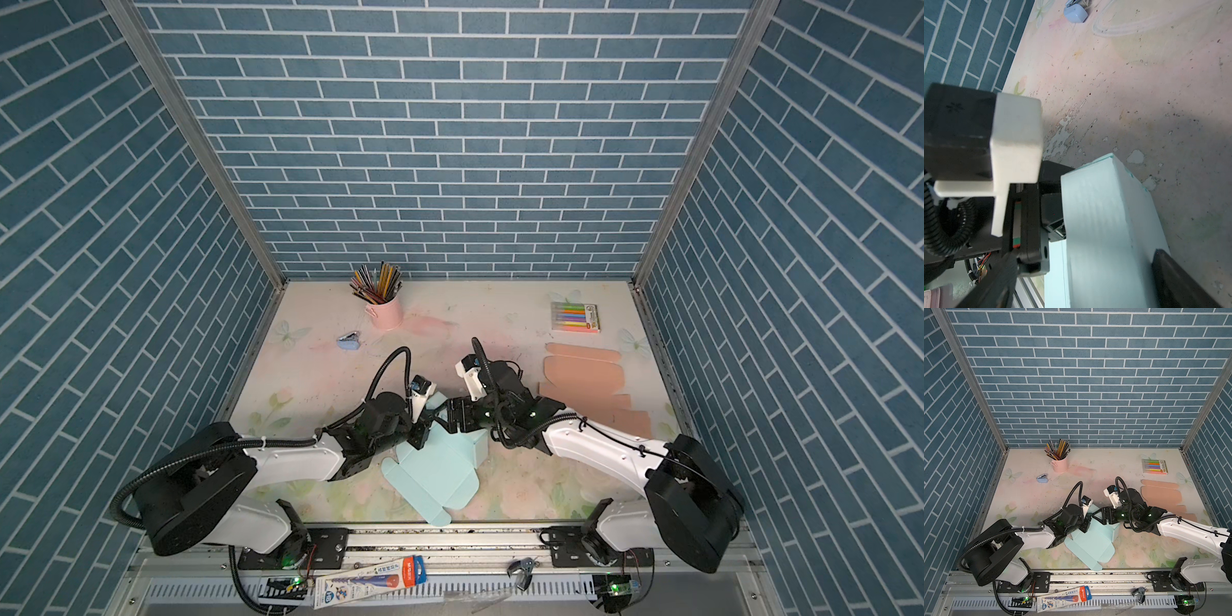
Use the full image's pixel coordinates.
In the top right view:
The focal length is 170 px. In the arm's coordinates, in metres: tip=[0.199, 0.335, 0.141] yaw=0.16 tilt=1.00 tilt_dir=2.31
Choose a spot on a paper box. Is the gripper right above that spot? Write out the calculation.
Paper box: at (1103, 214)
Where the gripper would land: (1080, 260)
Offset right in the image ~ 0.013 m
Offset up in the image ~ 0.023 m
Image right, in the arm's axes = (cos(yaw), sin(yaw)) = (cos(0.16), sin(0.16)) = (0.987, 0.159)
Image up, in the arm's axes = (-sin(yaw), cos(yaw)) = (-0.159, 0.987)
Move = offset right * image right + offset up * image up = 0.013 * (0.987, 0.159) + 0.023 * (-0.159, 0.987) = (0.009, 0.025) m
Goal = tip + move = (0.199, 0.335) + (0.009, 0.025) = (0.208, 0.360) m
Distance to move = sqrt(0.009**2 + 0.025**2) = 0.027 m
Lined up (within 0.02 m)? 0.027 >= 0.02, so no
